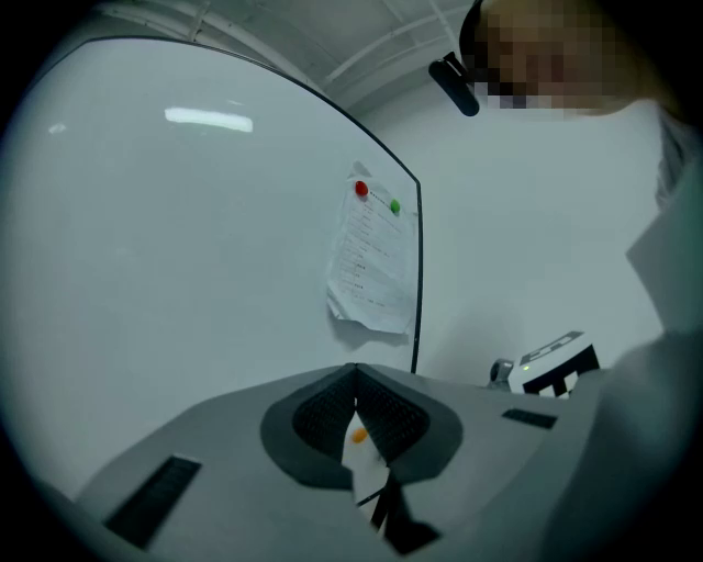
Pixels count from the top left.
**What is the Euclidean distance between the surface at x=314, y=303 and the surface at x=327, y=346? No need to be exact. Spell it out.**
sixty-one millimetres

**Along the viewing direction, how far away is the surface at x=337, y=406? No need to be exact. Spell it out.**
eighty-two millimetres

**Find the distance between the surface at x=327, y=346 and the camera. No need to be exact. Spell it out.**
two hundred twelve millimetres

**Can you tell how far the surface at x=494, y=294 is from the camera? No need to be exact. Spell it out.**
four hundred twenty millimetres

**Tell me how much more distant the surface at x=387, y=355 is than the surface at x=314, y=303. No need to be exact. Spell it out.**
seventy-nine millimetres

